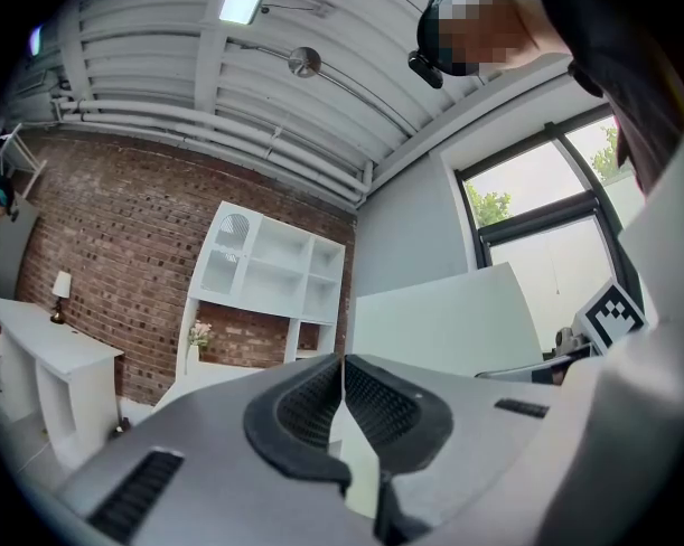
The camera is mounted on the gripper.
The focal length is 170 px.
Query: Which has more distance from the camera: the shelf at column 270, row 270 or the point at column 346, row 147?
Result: Comparing how far the point at column 346, row 147 and the shelf at column 270, row 270 are from the camera, the farther is the point at column 346, row 147.
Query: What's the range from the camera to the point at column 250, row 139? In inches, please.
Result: The camera is separated from the point at column 250, row 139 by 46 inches.
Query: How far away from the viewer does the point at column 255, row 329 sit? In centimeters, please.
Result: The point at column 255, row 329 sits 119 centimeters from the camera.
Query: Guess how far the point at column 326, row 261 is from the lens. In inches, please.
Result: The estimated depth of the point at column 326, row 261 from the camera is 63 inches.
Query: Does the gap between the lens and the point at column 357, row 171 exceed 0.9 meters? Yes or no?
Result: yes
